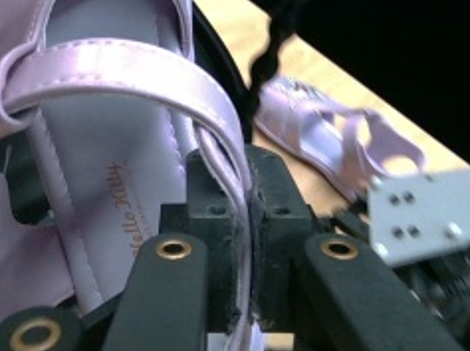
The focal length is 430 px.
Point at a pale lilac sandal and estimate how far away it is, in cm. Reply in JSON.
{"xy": [296, 119], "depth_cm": 38.0}
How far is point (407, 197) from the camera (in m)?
0.223
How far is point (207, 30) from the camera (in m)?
0.259
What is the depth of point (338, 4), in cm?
103.8
